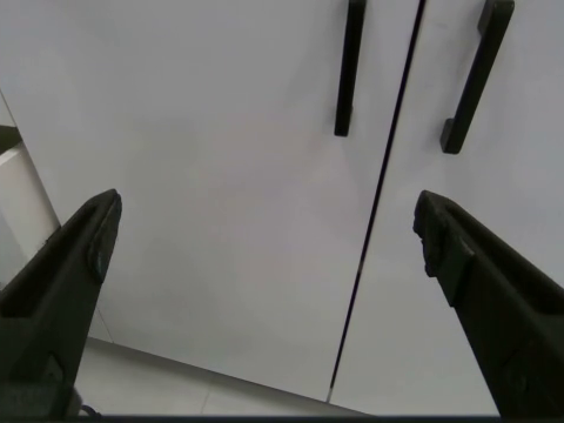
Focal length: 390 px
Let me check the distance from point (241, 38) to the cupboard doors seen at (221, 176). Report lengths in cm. 13.7
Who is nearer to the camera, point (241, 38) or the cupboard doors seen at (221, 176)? point (241, 38)
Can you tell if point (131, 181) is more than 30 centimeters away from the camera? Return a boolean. True
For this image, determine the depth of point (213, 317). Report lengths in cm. 54.6
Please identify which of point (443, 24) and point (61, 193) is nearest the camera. point (443, 24)
